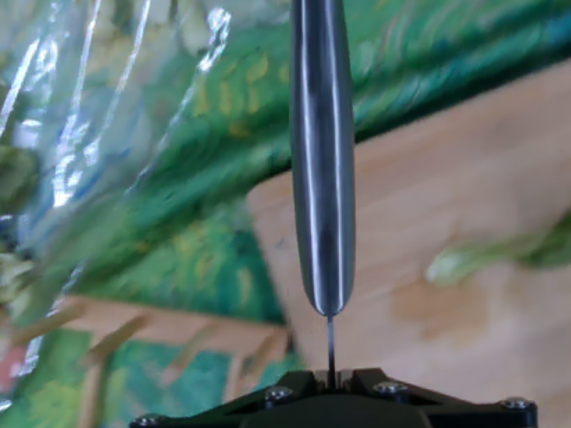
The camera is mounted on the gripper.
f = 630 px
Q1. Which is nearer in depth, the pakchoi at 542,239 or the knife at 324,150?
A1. knife

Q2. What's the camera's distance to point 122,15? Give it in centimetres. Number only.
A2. 42.9

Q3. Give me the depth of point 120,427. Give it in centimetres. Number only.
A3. 45.0

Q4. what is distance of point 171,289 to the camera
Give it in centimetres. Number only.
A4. 44.2

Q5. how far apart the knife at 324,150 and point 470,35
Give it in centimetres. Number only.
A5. 29.4

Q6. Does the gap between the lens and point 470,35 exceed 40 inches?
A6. No.

